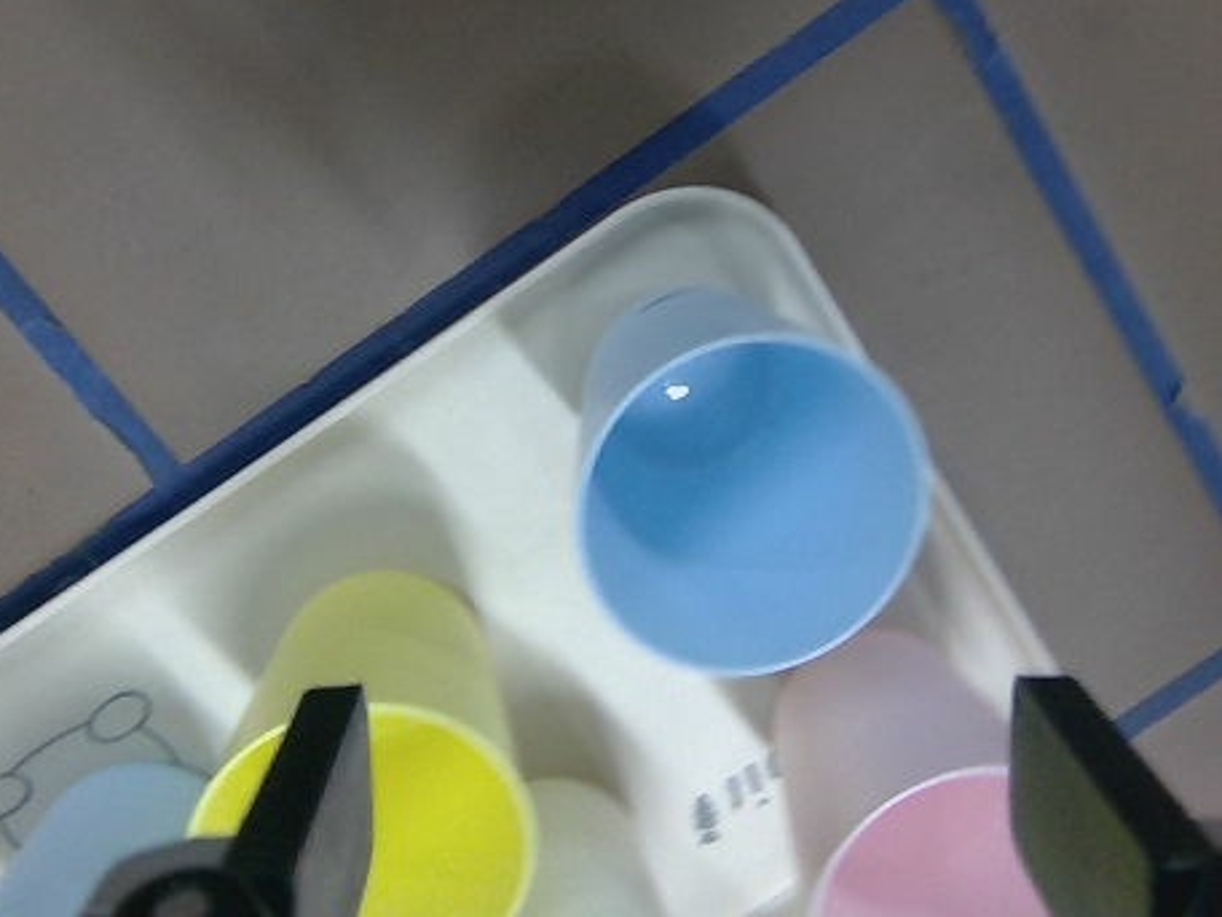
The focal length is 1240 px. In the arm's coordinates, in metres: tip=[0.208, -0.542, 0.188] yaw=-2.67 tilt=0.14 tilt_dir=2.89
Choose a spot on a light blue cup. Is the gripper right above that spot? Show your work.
Light blue cup: at (757, 473)
Spot straight below the gripper: (597, 452)
Offset right in the image ~ 0.046 m
Offset up in the image ~ -0.026 m
Image right, in the arm's axes = (cos(yaw), sin(yaw)) = (cos(-2.67), sin(-2.67)) = (-0.891, -0.454)
Image up, in the arm's axes = (-sin(yaw), cos(yaw)) = (0.454, -0.891)
Move = offset right * image right + offset up * image up = 0.046 * (-0.891, -0.454) + (-0.026) * (0.454, -0.891) = (-0.053, 0.002) m
New position = tip + move = (0.208, -0.542) + (-0.053, 0.002) = (0.155, -0.540) m
Length of the move = sqrt((-0.053)**2 + 0.002**2) = 0.053 m
Lined up (within 0.02 m)? 0.053 >= 0.02, so no
